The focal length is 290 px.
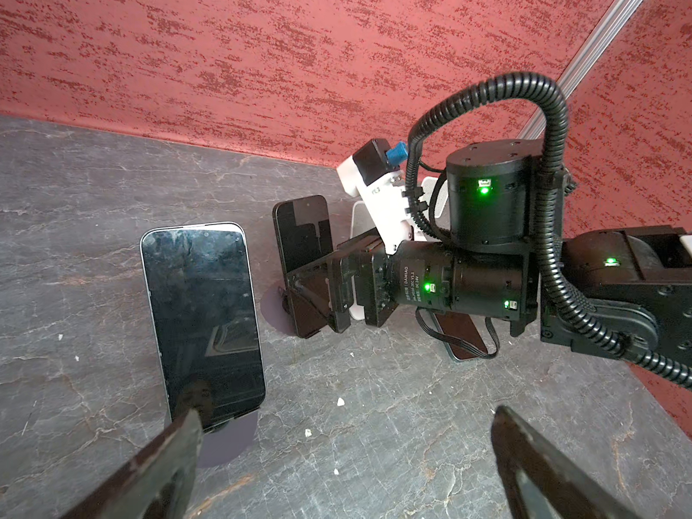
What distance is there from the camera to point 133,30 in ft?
1.44

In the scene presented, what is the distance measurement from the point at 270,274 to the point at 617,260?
366 millimetres

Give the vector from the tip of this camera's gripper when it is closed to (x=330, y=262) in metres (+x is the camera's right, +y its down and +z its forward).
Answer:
(-0.012, -0.048, 0.144)

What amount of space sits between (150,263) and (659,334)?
0.32m

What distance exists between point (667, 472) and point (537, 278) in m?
0.49

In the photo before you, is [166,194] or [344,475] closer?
[344,475]

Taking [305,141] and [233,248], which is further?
[305,141]

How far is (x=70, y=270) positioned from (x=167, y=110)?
32.8cm

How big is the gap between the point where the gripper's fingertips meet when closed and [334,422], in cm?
25.5

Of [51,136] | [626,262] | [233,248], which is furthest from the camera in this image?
[51,136]

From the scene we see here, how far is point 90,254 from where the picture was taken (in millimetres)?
349

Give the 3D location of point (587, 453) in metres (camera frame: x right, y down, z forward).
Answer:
(0.333, 0.251, 0.404)

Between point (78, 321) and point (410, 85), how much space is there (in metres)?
0.65

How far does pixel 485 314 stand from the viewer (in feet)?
0.74

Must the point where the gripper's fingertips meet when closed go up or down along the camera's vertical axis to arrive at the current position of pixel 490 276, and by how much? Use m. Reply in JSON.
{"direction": "up", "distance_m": 0.039}

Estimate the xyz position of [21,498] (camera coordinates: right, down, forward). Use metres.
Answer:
(-0.238, 0.163, 0.215)

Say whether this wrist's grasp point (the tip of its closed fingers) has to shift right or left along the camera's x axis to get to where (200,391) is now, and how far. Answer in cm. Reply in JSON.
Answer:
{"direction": "left", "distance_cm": 11.0}

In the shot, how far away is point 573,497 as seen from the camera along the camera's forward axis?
2.48 inches

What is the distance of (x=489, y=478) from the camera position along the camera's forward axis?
13.29 inches

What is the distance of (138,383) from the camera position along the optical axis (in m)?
0.28

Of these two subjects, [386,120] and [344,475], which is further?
[386,120]

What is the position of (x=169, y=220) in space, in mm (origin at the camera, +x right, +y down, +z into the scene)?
(-254, -53, 421)

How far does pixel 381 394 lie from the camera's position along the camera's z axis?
360 millimetres

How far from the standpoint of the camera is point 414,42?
555 mm

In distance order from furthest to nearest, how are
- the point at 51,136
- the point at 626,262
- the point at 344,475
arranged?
1. the point at 51,136
2. the point at 344,475
3. the point at 626,262

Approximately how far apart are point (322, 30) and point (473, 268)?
48.6 centimetres

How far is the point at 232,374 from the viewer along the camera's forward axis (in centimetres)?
23.5
